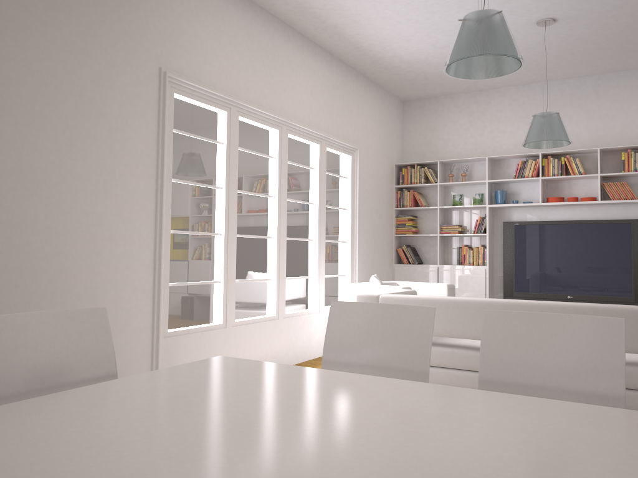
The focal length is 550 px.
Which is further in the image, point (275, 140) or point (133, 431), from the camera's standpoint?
point (275, 140)

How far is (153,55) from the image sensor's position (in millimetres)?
4099

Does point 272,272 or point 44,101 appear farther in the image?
point 272,272

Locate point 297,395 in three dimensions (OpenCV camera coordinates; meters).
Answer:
(-0.06, 0.48, 1.59)

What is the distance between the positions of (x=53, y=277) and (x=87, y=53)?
147cm

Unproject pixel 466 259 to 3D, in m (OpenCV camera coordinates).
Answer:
(2.01, 0.44, 7.52)

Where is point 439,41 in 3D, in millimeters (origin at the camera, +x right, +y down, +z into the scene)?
(1327, -2050, 6079)

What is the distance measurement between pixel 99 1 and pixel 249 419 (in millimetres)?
3338

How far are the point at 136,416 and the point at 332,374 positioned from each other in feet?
2.33

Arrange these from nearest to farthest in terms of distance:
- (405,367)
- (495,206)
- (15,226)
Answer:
(405,367) → (15,226) → (495,206)

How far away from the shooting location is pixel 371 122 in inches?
291

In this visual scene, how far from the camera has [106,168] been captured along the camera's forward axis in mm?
3722

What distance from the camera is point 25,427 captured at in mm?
1271

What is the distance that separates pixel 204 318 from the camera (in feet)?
15.1

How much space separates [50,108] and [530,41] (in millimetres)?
4953

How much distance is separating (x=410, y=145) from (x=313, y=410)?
7259 mm

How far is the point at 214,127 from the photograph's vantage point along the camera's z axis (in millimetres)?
4746

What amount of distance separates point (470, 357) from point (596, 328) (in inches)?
69.3

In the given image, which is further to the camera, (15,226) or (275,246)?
(275,246)

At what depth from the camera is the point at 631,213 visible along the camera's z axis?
6.76m

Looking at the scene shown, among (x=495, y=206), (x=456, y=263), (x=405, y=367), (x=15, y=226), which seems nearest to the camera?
(x=405, y=367)

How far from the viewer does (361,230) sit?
7104mm

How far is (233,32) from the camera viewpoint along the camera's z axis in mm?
4919
